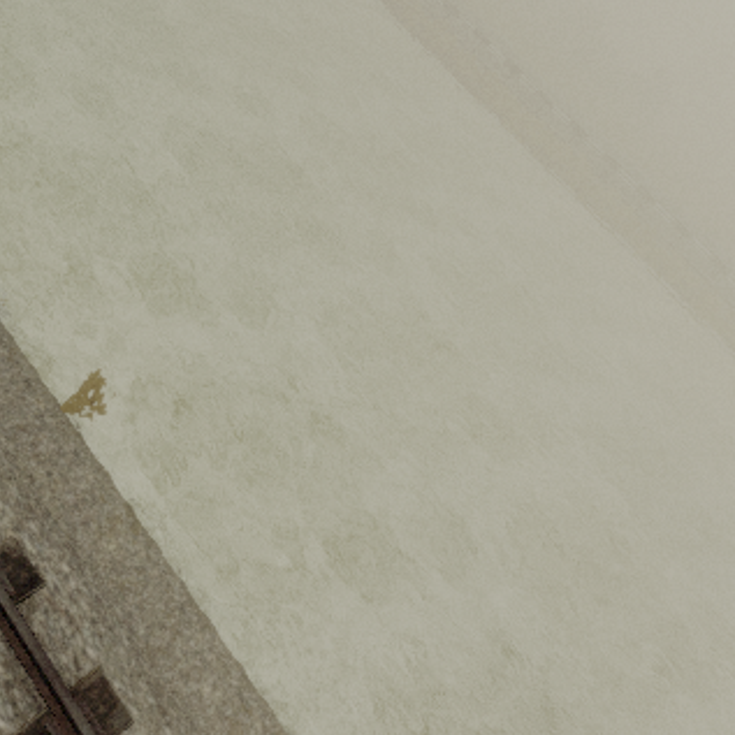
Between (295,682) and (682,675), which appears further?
(682,675)

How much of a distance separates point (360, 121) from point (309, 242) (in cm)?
767

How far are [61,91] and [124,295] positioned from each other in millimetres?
5235

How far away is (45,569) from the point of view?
670cm

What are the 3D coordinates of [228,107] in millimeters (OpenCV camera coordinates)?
(-3463, -6443, 17558)

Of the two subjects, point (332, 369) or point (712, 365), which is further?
point (712, 365)

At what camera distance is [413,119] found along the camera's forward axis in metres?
25.3

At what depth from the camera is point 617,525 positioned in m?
16.9

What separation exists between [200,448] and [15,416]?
343 centimetres

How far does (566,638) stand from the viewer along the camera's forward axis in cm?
1349

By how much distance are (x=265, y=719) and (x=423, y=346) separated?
9948 millimetres

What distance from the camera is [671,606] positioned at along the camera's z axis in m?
16.2

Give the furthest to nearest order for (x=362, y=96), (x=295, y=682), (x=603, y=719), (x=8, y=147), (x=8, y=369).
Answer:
(x=362, y=96) → (x=603, y=719) → (x=8, y=147) → (x=295, y=682) → (x=8, y=369)

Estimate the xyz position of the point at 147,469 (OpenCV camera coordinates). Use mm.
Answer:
(-2996, 1356, 9764)

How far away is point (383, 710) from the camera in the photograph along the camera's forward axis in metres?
10.1

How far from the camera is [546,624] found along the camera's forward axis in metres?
13.4

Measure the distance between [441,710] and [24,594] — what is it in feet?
21.0

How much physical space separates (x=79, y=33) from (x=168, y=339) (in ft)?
28.1

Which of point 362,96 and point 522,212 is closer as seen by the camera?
point 362,96

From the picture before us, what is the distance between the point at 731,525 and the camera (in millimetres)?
20493

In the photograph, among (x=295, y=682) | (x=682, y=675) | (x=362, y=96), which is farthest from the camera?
(x=362, y=96)
